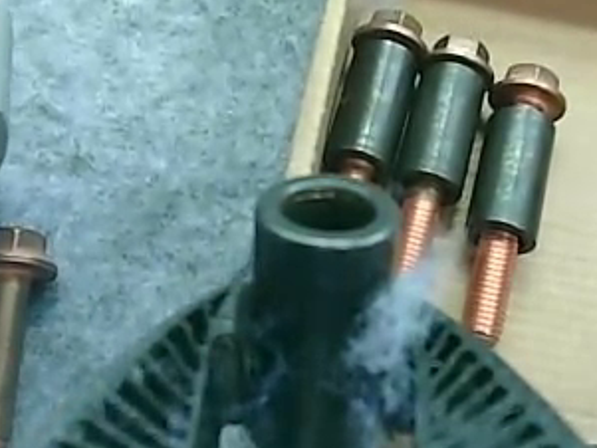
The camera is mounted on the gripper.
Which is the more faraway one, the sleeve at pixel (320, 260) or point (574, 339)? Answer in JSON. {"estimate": "point (574, 339)"}
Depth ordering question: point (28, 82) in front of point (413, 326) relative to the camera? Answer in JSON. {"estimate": false}
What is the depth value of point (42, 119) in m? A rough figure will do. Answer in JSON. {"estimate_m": 0.24}
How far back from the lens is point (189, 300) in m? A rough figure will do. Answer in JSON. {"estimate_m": 0.22}
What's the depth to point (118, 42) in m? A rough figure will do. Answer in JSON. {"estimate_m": 0.25}
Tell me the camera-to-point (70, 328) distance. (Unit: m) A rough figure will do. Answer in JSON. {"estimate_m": 0.21}
